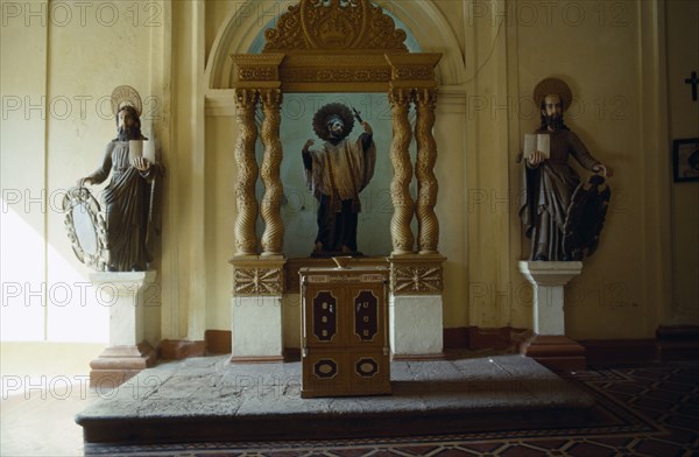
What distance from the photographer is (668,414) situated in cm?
405

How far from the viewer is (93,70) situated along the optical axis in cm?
557

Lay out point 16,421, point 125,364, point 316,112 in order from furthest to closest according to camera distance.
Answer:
point 316,112 > point 125,364 > point 16,421

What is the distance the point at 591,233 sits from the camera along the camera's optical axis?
5.34 m

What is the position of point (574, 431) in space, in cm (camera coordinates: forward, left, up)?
(378, -149, -134)

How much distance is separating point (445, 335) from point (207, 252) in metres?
2.45

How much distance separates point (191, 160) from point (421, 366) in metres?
2.88

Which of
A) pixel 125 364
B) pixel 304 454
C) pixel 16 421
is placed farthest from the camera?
pixel 125 364

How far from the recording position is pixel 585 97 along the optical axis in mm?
5652

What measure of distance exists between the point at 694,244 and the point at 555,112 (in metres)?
1.92

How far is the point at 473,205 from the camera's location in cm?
562

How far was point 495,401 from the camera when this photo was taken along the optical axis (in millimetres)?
3885

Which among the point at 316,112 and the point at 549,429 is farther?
the point at 316,112

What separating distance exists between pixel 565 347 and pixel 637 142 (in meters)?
2.16

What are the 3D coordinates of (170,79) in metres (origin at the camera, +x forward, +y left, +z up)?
(5.48, 1.71, 1.42)

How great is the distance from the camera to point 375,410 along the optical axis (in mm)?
3762

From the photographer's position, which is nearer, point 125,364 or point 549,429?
point 549,429

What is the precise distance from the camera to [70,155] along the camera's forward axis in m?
5.55

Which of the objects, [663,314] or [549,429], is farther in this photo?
[663,314]

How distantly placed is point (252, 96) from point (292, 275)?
1.71 m

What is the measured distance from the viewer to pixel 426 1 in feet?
18.5

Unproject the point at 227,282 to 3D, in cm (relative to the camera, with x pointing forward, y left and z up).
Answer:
(556, 118, -53)

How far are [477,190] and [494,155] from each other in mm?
385
